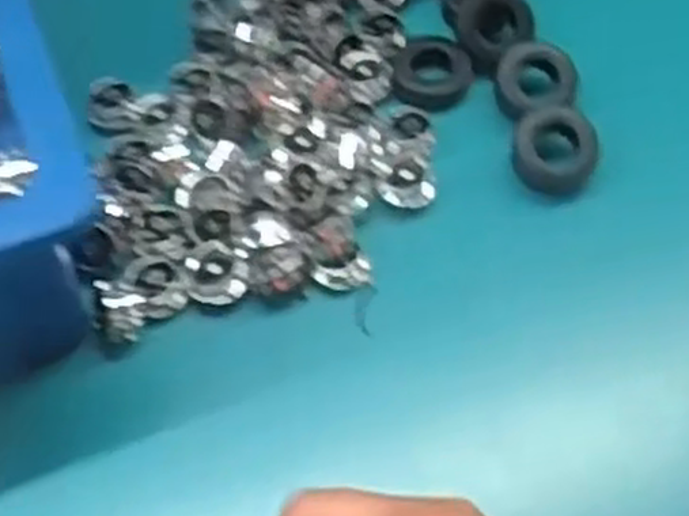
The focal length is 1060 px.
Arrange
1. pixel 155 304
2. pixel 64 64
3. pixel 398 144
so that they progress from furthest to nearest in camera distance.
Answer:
pixel 64 64 → pixel 398 144 → pixel 155 304

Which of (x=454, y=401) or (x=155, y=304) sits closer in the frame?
(x=155, y=304)

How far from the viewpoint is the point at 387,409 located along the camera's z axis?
0.481 m

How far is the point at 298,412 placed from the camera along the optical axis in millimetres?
468

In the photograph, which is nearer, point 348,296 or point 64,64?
point 348,296

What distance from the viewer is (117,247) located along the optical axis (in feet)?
1.475

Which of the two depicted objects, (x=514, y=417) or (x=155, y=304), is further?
(x=514, y=417)

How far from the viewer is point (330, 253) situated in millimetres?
448

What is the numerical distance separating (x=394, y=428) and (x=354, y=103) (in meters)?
0.151

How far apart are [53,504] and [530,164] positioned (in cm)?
24.7

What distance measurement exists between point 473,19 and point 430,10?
3.8 centimetres

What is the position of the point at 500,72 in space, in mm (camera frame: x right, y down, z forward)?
(76, -89, 502)

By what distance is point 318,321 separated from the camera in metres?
0.455

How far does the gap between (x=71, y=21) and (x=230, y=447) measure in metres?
0.292

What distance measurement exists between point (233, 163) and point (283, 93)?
0.044 metres

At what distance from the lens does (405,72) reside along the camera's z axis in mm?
515

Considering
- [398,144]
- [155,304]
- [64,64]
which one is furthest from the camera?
[64,64]

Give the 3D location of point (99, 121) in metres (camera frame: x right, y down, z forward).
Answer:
(-0.115, -0.064, 0.496)

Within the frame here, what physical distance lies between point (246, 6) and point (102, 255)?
0.160 m

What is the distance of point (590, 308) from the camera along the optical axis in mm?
522

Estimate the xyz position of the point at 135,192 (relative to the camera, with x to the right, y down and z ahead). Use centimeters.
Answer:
(-9.0, -2.9, 45.8)

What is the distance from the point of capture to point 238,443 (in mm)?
461

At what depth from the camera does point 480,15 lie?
1.690 feet
